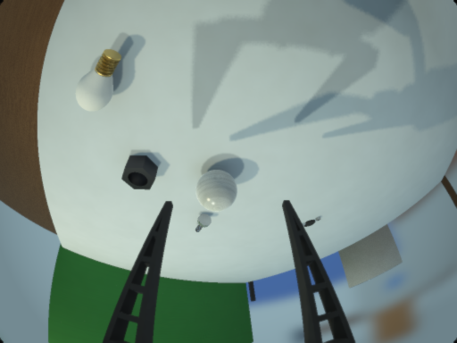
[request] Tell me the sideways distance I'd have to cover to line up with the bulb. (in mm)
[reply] left 80
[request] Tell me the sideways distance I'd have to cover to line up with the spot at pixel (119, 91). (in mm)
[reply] left 83
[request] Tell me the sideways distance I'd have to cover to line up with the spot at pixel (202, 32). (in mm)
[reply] left 16
